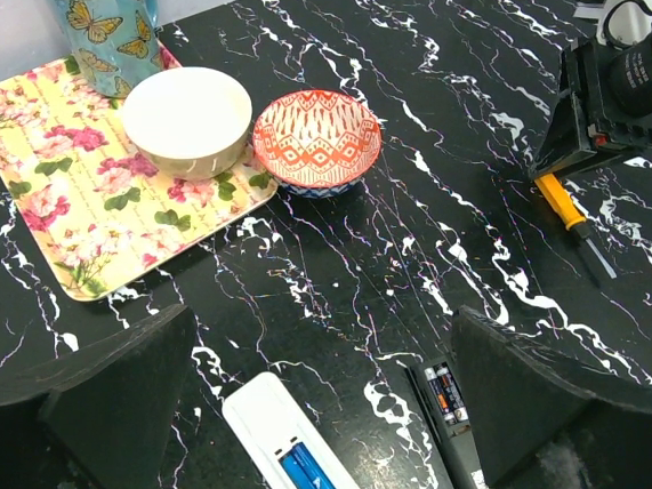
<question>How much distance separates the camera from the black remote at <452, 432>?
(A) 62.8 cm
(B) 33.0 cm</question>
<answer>(B) 33.0 cm</answer>
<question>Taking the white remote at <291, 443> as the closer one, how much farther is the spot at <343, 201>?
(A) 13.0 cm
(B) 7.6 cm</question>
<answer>(A) 13.0 cm</answer>
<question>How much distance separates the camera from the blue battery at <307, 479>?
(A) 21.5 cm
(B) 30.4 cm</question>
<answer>(B) 30.4 cm</answer>
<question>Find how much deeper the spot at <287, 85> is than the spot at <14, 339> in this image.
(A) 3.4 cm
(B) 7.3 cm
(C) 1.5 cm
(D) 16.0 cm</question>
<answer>(D) 16.0 cm</answer>
